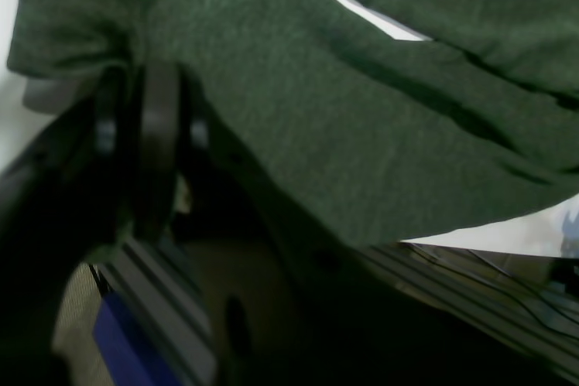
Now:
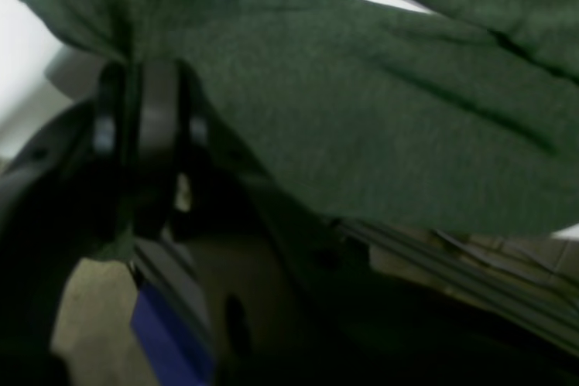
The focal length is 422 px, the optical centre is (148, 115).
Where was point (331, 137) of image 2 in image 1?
[305, 164]
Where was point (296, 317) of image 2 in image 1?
on the gripper
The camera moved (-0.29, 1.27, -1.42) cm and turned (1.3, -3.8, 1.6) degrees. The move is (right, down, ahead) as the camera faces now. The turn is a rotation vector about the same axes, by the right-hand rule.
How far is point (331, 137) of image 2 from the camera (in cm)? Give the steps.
Match in image 1: (305, 164)
Lens distortion: small
Corrected for the turn = (305, 164) rotated by (-1.3, 3.8, -1.6) degrees = (340, 170)
Parallax in y = 170 − 137 = 33 px
Pixels from centre = 170 − 115 = 55 px
Depth = (focal length × move down − pixels from centre × move ahead) / parallax = (422 × 1.27 − 55 × (-1.42)) / 33 = (535.94 − (-78.1)) / 33 = 614.04 / 33 = 18.6 cm
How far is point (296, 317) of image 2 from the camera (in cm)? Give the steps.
Match in image 1: it moves with the camera, so can't triangulate
Depth ≈ 6.0 cm
